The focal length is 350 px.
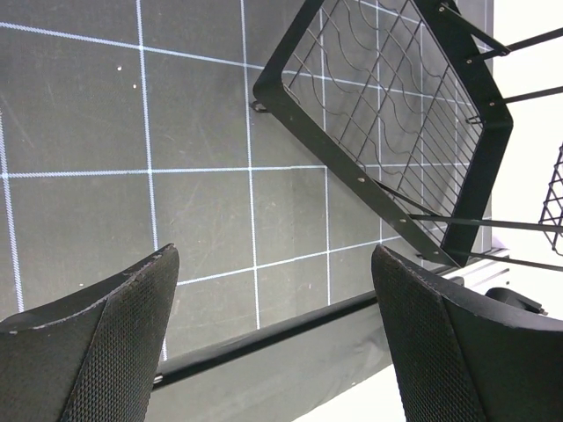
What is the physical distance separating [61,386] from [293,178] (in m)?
0.348

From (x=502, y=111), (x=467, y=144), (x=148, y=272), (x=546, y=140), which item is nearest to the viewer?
(x=148, y=272)

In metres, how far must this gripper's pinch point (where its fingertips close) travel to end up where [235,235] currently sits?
0.220

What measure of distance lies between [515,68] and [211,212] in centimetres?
69.7

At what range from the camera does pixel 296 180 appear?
408 mm

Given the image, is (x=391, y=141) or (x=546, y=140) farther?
(x=546, y=140)

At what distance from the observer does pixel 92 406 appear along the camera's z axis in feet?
0.265

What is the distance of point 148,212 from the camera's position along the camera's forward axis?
1.024ft

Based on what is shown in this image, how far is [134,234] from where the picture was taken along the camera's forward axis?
30.6 cm

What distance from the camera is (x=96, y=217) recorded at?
28.8 cm

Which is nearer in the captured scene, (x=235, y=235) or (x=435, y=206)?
(x=235, y=235)

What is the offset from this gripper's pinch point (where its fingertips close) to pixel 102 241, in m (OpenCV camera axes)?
(-0.149, 0.006, 0.142)

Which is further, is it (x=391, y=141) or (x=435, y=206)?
(x=435, y=206)

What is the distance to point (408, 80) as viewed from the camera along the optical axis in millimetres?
518

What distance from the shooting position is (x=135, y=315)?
104 mm

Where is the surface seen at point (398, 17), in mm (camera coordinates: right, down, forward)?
(164, -275, 480)

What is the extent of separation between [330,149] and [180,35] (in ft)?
0.592

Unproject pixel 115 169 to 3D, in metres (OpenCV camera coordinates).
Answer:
(-0.143, -0.037, 0.294)

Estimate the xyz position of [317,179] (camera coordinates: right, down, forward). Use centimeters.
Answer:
(4.3, -4.1, 42.6)

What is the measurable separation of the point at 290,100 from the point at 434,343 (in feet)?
0.867

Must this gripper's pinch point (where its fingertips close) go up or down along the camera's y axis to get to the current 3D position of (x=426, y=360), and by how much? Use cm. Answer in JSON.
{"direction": "down", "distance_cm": 2.3}

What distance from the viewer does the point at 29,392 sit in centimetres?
6.2

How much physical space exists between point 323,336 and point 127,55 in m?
0.379

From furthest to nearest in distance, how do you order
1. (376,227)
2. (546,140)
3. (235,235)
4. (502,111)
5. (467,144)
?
(546,140), (467,144), (502,111), (376,227), (235,235)

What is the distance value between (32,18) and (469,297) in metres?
0.334

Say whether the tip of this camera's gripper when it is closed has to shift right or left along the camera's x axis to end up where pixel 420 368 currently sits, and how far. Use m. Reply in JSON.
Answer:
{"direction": "right", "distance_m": 0.044}

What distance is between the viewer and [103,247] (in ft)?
0.959
